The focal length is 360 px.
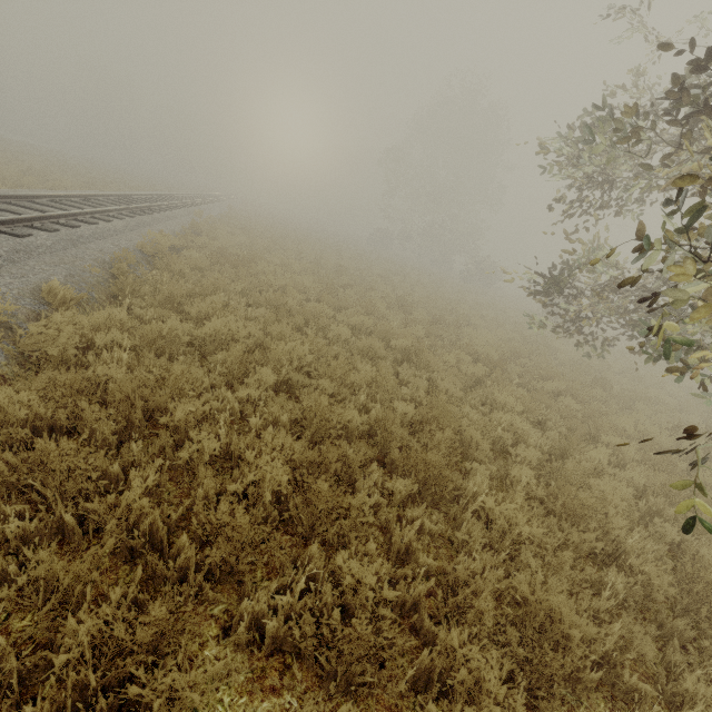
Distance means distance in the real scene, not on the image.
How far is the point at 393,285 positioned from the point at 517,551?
50.5ft

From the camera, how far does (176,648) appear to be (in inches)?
85.3

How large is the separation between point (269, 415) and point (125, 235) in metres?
9.50

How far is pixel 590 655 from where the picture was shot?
2820 millimetres

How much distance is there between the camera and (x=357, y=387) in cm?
571

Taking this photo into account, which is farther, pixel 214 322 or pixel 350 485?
pixel 214 322

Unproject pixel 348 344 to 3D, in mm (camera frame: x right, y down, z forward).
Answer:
(-172, -279, 8492)

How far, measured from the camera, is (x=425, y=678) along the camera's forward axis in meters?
2.57

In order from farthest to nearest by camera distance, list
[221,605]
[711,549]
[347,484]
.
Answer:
1. [711,549]
2. [347,484]
3. [221,605]

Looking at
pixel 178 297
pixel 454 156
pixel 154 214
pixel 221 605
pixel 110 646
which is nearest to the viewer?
pixel 110 646

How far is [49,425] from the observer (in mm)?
3555

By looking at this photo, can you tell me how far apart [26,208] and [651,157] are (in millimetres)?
15442

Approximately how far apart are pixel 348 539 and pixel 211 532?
1208mm

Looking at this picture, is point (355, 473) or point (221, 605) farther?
point (355, 473)

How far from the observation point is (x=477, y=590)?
2.89m

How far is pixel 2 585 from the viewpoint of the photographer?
2.42 meters

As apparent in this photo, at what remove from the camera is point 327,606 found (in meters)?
2.67

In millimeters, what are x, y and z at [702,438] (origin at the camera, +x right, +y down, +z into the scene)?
(8244, 1972, 8469)

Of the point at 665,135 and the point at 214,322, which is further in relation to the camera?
the point at 665,135

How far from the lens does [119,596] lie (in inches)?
88.0
